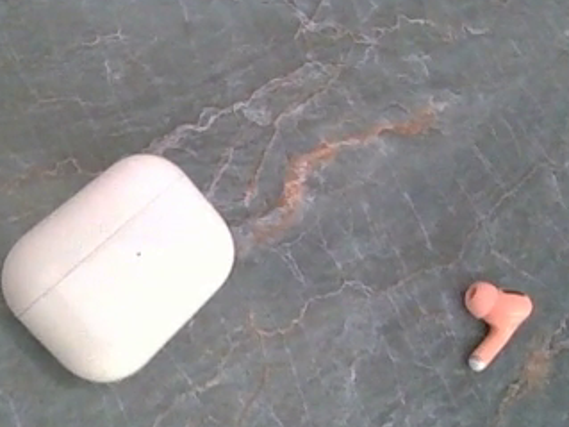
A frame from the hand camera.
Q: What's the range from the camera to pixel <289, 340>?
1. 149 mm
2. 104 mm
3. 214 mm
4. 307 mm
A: 3
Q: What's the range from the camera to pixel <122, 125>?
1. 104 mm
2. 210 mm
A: 2
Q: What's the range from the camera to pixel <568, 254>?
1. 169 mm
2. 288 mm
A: 2
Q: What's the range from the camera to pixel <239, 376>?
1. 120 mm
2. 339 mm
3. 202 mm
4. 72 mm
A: 3
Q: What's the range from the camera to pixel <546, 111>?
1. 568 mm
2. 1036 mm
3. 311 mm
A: 3
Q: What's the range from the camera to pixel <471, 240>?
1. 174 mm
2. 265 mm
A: 2
